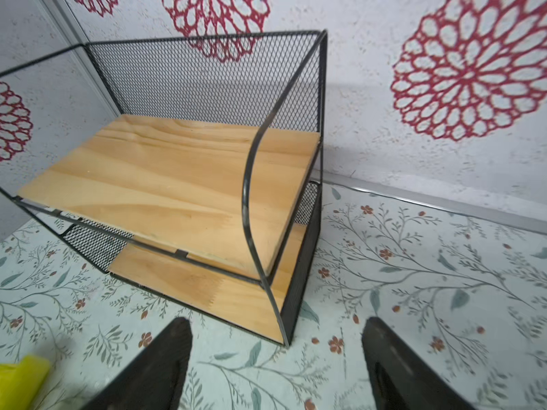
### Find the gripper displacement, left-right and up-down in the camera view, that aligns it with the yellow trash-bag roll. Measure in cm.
28.0 centimetres to the left; 17.9 centimetres down

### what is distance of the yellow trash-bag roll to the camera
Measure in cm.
23.7 centimetres

